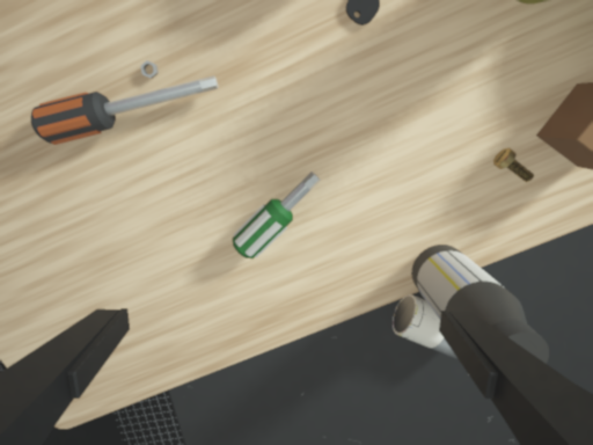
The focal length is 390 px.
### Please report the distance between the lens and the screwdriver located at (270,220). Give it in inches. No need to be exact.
Approximately 11 in

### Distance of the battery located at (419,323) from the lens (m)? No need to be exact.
Approximately 0.29 m

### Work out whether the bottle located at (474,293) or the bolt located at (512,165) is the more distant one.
The bolt

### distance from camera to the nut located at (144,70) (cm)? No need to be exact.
Approximately 26 cm

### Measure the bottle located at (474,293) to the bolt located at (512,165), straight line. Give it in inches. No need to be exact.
Approximately 4 in

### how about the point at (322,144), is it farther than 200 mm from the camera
Yes

